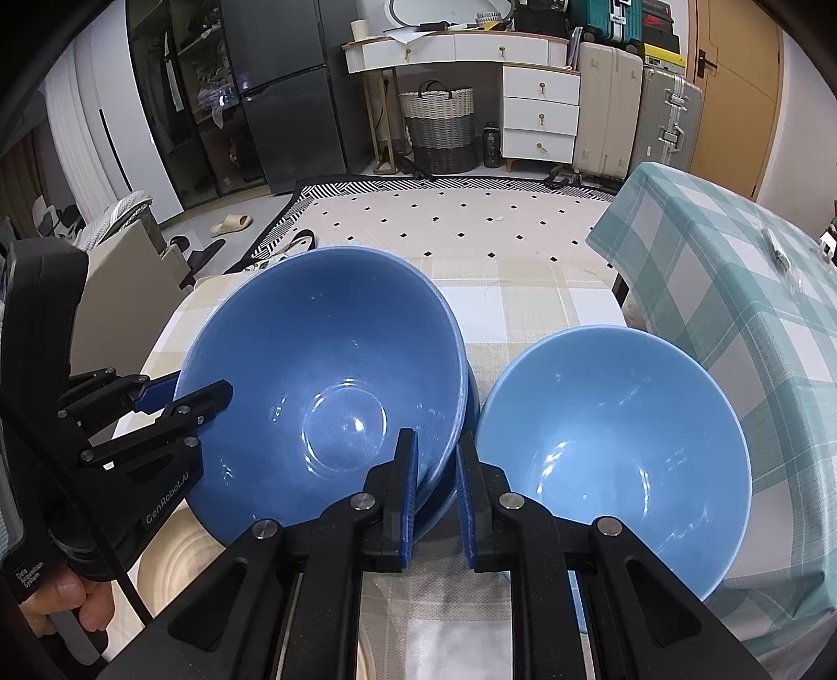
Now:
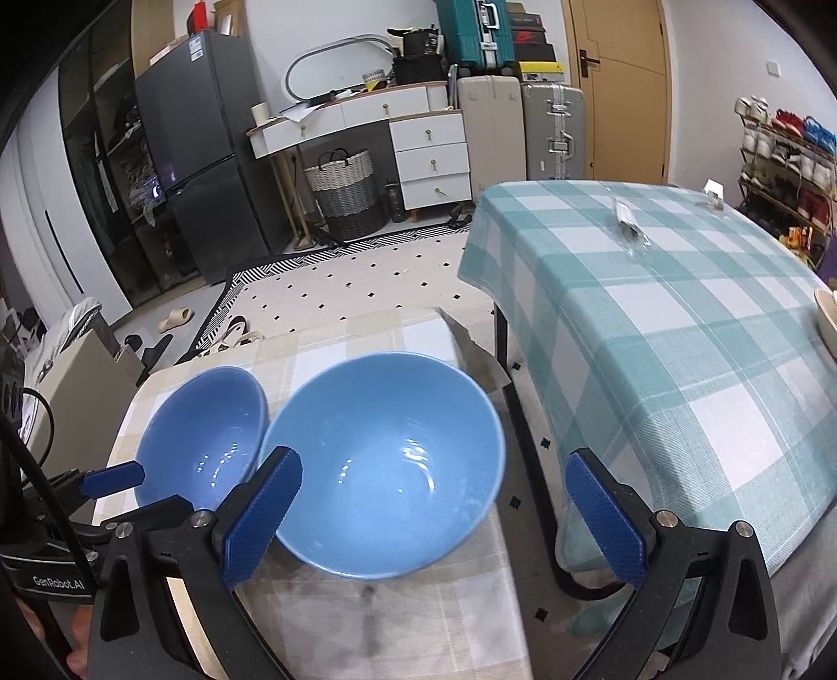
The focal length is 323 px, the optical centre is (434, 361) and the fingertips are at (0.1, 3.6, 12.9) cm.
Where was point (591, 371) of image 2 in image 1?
[768, 401]
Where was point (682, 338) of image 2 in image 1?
[827, 393]
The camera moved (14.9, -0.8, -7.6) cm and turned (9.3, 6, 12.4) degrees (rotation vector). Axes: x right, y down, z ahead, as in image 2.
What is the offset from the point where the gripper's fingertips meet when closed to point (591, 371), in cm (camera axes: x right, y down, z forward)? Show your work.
Match in image 1: (768, 401)
Lens distortion: too large to triangulate
Depth by eye ≈ 27.7 cm
Right of the camera ≈ 14.8 cm
Down from the camera ≈ 0.9 cm
From the fingertips = (right, down, depth) - fingertips = (14.8, 0.9, 27.7) - (0.1, 3.6, 12.9) = (14.7, -2.7, 14.8) cm
Would the fingertips close on that exact spot? no
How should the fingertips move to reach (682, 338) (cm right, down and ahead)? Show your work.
Match in image 1: (827, 393)
Lens distortion: too large to triangulate
Depth by eye ≈ 24.2 cm
Right of the camera ≈ 24.0 cm
Down from the camera ≈ -2.2 cm
From the fingertips = (right, down, depth) - fingertips = (24.0, -2.2, 24.2) - (0.1, 3.6, 12.9) = (23.9, -5.8, 11.3) cm
Would the fingertips close on that exact spot? no
